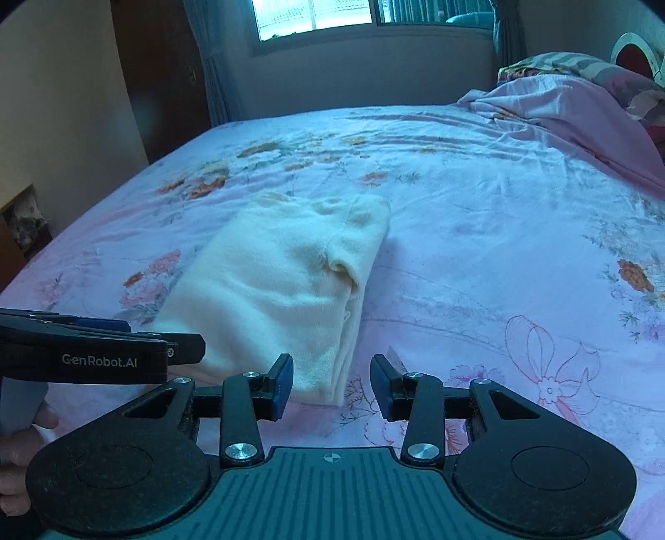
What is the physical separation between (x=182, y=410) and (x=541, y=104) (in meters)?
0.97

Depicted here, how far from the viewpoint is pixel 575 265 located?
27.3cm

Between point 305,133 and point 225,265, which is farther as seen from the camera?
point 305,133

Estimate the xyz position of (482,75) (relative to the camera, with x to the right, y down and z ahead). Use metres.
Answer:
(0.933, -1.312, 1.424)

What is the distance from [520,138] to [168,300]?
2.813ft

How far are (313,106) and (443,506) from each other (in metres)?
2.15

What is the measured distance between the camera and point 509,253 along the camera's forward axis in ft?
1.00

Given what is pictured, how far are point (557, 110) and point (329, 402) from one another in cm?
86.1

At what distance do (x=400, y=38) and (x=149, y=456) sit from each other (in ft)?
7.02

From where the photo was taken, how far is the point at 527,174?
0.46 meters

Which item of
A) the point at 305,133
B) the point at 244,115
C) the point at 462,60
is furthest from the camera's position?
the point at 244,115

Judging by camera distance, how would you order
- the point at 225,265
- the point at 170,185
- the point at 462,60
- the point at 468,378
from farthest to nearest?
the point at 462,60
the point at 170,185
the point at 225,265
the point at 468,378

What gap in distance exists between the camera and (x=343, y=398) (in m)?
0.21

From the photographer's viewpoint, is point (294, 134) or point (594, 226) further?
point (294, 134)

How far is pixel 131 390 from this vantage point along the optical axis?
0.756 feet

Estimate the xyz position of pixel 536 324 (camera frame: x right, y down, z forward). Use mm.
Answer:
(178, 32, 227)

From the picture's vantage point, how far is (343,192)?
0.47 meters

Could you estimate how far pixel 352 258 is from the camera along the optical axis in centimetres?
26.8

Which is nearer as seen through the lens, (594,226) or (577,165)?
(594,226)

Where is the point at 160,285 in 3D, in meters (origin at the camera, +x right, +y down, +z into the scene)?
(-0.218, -0.003, 0.352)

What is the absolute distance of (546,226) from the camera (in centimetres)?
33.5

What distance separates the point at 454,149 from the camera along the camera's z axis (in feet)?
1.90

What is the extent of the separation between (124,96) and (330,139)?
8.345 ft
